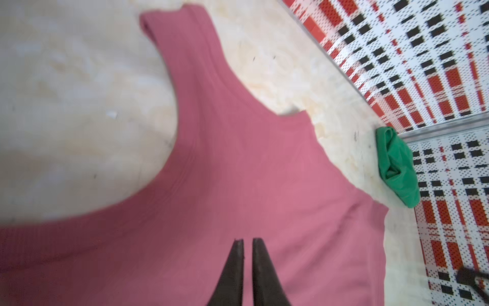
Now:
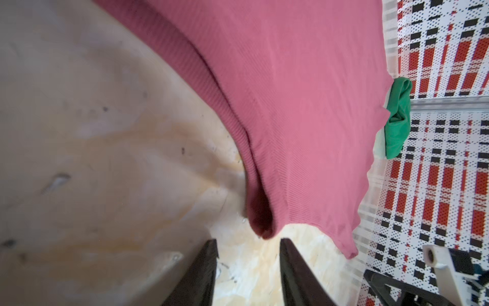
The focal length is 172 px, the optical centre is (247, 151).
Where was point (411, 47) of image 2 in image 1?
[382, 93]
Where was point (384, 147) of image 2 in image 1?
[398, 199]
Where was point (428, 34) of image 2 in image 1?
[391, 81]
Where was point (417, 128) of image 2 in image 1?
[433, 159]
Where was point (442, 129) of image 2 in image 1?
[462, 154]
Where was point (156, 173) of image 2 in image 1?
out of view
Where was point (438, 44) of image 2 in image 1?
[407, 85]
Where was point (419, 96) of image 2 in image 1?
[418, 125]
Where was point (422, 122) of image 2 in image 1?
[435, 150]
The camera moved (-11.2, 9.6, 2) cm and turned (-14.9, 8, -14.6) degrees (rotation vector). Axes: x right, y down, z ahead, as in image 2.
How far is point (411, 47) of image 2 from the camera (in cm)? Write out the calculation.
In image 1: (382, 93)
Lens distortion: small, but non-square pixels can throw off triangulation
Depth ≈ 53.8 cm
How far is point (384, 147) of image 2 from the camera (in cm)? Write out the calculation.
In image 1: (398, 199)
Lens distortion: small
With the camera's turn undone = (398, 199) rotated by (14.9, -8, 14.6) degrees = (344, 179)
Parallax in x = 344 - 384 = -40 px
Pixels from centre = 344 - 247 = 97 px
Depth = (focal length · move right - pixels from centre · move ahead) / parallax = (172 · (-11.2) - 97 · 2) / (-40) = (-1926.4 - 194) / (-40) = -2120.4 / (-40) = 53.0 cm
